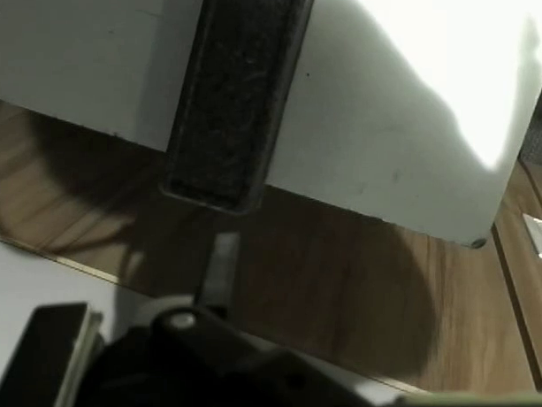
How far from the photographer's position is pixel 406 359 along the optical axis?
1.825 feet

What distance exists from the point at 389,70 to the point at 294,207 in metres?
0.445

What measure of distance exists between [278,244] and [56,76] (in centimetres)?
35.1

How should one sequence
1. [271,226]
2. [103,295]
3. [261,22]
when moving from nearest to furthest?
1. [261,22]
2. [103,295]
3. [271,226]

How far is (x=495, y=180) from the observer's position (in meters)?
0.343

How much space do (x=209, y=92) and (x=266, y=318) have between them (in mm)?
270

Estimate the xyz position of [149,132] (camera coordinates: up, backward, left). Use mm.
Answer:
(41, -373, 69)

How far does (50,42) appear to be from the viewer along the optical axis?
377 millimetres

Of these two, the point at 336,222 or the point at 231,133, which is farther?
the point at 336,222

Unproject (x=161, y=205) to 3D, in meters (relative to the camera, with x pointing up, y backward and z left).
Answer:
(-0.002, -0.687, 0.114)

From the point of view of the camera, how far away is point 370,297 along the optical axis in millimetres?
636

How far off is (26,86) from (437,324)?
429 mm

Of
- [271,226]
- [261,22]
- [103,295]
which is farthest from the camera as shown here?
[271,226]

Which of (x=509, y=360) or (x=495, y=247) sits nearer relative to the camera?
(x=509, y=360)

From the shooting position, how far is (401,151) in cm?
35.0

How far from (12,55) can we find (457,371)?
42.9 cm

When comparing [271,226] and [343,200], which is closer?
[343,200]

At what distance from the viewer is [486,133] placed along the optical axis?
0.340 m

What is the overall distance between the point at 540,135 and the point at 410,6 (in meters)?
1.033

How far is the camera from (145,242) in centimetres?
61.2

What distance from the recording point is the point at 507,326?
0.658 metres

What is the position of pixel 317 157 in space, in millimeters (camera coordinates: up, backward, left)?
(25, -359, -26)

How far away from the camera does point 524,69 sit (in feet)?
1.077
